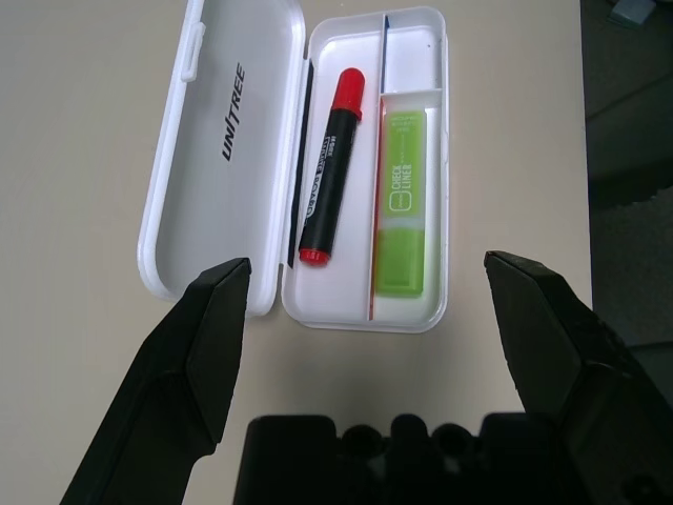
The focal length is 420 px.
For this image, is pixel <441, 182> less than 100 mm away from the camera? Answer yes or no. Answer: no
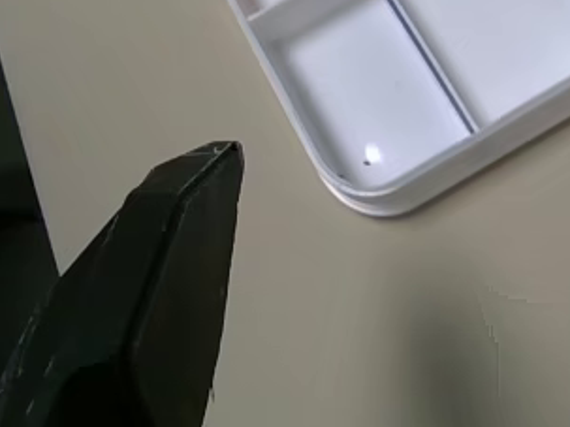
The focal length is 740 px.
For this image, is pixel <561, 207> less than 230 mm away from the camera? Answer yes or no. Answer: yes
